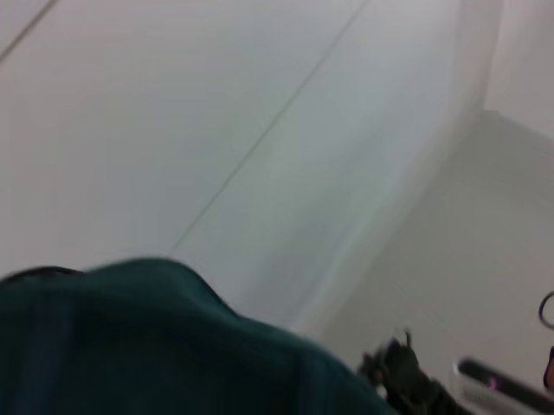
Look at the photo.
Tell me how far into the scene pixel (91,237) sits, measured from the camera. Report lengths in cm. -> roughly 56.6 cm
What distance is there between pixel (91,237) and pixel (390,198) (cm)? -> roughly 88.8 cm
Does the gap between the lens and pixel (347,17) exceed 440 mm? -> yes
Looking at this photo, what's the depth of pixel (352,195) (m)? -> roughly 1.093 m
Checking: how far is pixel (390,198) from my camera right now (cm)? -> roughly 130.6 cm
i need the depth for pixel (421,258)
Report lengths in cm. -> roughly 148.0 cm
